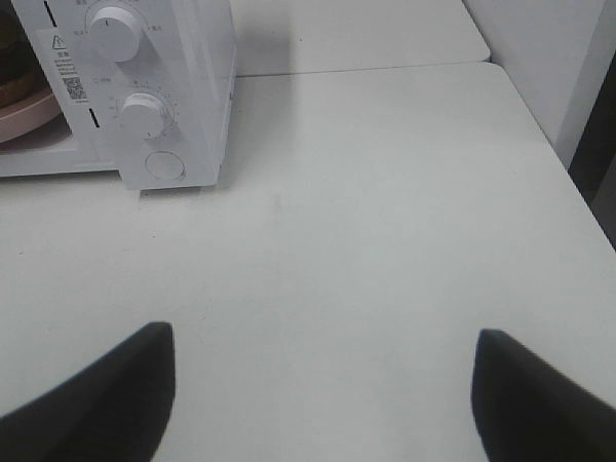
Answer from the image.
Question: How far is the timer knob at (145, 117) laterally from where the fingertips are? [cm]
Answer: Left by 14.8 cm

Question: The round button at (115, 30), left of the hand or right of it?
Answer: Left

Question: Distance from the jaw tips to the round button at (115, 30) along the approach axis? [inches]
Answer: Approx. 12.3 in

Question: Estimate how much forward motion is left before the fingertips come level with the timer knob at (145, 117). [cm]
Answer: Approx. 34.3 cm

